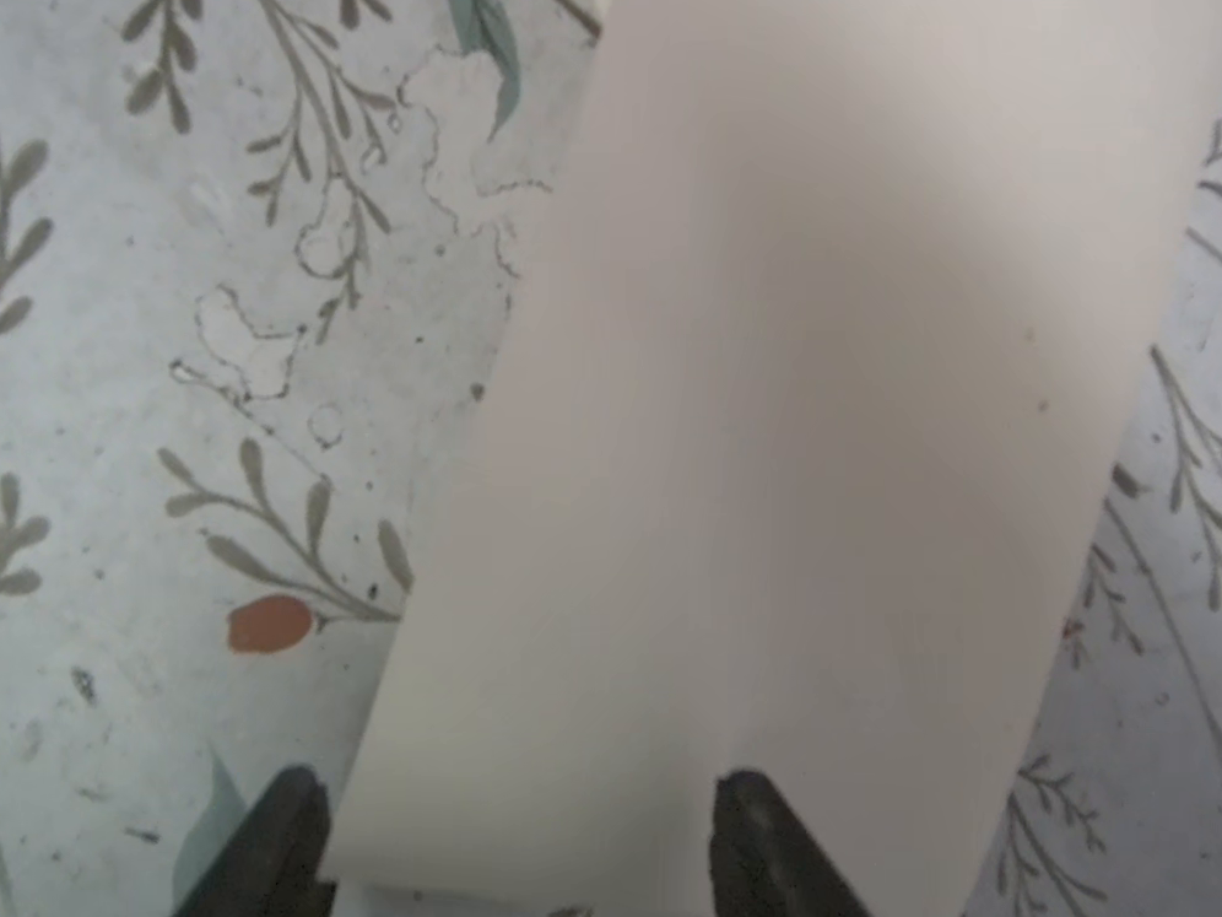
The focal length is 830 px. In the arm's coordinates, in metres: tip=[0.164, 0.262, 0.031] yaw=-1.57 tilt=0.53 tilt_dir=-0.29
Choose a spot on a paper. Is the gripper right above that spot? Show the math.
Paper: at (764, 519)
Where the gripper would land: (493, 747)
Offset right in the image ≈ 0.034 m
Offset up in the image ≈ 0.030 m
Image right, in the arm's axes = (cos(yaw), sin(yaw)) = (cos(-1.57), sin(-1.57)) = (0.001, -1.000)
Image up, in the arm's axes = (-sin(yaw), cos(yaw)) = (1.000, 0.001)
Move = offset right × image right + offset up × image up = 0.034 × (0.001, -1.000) + 0.030 × (1.000, 0.001) = (0.030, -0.034) m
Goal = tip + move = (0.164, 0.262) + (0.030, -0.034) = (0.194, 0.228) m
Distance to move = √(0.030² + (-0.034)²) = 0.045 m
Lined up (within 0.02 m)? 0.045 ≥ 0.02, so no
